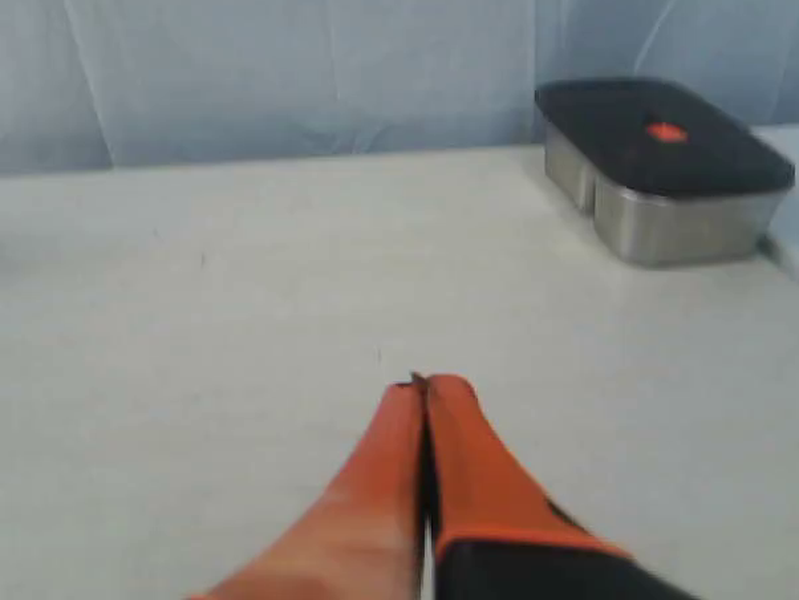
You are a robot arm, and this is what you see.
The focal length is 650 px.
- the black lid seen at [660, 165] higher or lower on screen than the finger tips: higher
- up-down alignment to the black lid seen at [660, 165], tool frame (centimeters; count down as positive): 4
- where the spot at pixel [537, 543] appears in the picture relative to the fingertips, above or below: below
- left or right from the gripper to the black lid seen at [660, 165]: right
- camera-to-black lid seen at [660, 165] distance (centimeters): 50
